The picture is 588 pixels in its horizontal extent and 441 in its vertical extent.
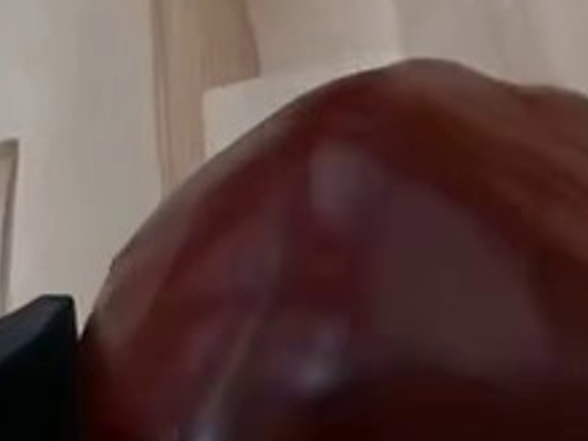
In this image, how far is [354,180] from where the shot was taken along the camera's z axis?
0.085 meters

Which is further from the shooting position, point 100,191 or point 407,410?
point 100,191

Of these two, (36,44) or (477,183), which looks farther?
(36,44)

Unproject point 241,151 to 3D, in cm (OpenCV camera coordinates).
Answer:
(-0.6, -0.8, 9.7)

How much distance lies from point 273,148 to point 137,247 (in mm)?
19

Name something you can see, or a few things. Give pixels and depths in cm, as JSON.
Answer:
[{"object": "apple", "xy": [402, 364], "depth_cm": 7.6}]

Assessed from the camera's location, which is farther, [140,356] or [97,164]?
[97,164]

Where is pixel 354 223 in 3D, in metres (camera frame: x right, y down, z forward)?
(0.006, 0.000, 0.082)

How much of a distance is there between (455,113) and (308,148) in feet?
0.059

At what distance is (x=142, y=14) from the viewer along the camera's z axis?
0.661 ft

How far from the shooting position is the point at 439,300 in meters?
0.079

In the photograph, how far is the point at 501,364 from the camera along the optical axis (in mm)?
77

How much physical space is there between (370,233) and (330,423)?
0.059 feet

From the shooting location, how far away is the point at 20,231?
0.183 meters

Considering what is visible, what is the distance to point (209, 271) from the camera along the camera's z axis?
3.37 inches

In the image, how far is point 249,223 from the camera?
86mm

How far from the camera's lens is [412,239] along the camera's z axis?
0.082m
